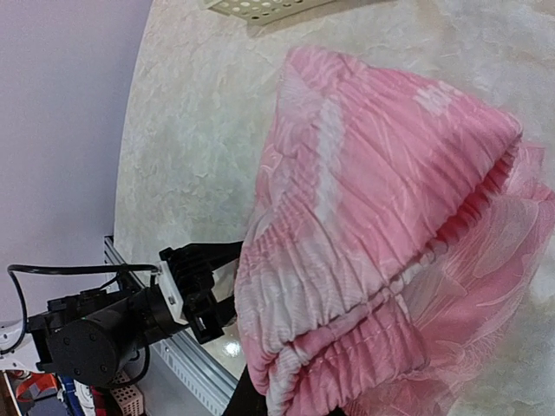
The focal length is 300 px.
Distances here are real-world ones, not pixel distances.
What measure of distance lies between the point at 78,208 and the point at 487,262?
741mm

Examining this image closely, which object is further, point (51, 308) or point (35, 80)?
point (35, 80)

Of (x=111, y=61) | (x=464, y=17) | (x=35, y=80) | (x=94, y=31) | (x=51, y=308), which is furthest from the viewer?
(x=111, y=61)

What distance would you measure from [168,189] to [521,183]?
1.478 feet

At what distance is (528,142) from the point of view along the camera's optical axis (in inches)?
6.32

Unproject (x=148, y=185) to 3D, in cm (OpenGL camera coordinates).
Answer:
(-23.2, 3.7, -49.2)

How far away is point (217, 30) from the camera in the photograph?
1.174ft

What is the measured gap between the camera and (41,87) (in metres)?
0.420

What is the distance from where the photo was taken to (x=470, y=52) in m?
0.179

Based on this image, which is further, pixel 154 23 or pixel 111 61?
pixel 111 61

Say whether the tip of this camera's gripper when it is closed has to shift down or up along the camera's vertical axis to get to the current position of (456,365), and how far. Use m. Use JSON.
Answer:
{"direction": "down", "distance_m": 0.081}

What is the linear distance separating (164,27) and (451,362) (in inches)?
25.05

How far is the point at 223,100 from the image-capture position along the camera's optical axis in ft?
1.165

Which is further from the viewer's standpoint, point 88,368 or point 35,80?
point 35,80

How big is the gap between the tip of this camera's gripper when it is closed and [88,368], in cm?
18.9

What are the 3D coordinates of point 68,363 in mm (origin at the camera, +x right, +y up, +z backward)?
(-170, -127, -173)

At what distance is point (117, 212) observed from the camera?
0.602 meters

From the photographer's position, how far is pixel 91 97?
51.3 cm

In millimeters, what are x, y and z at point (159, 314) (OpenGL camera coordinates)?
(-115, -104, -258)

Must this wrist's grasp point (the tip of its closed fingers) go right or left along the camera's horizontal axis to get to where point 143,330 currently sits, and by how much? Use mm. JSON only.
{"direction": "left", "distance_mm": 135}

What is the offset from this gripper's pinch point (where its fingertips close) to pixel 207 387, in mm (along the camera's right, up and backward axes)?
(-123, -258, -339)

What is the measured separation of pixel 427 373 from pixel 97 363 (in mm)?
273

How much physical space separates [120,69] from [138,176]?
25.6cm

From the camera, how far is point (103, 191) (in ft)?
2.028

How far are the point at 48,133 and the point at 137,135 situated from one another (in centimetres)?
20.6

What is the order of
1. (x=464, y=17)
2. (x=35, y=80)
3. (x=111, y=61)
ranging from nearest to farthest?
(x=464, y=17)
(x=35, y=80)
(x=111, y=61)

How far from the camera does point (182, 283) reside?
0.649 ft
